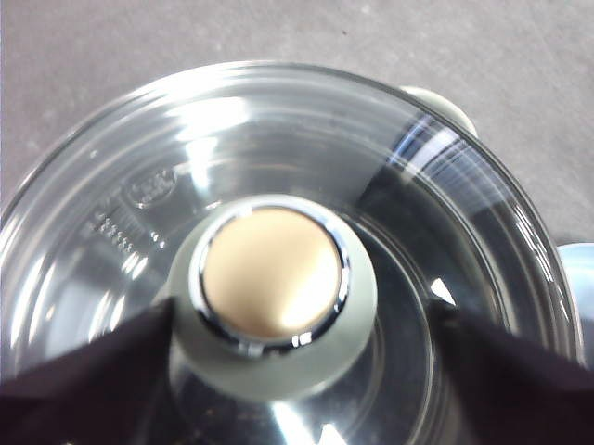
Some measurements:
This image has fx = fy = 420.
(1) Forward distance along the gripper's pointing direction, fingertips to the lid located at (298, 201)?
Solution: Estimated 0.5 inches.
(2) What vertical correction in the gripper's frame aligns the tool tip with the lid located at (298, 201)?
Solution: Move 1.2 inches up.
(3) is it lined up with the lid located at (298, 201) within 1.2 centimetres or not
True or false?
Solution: false
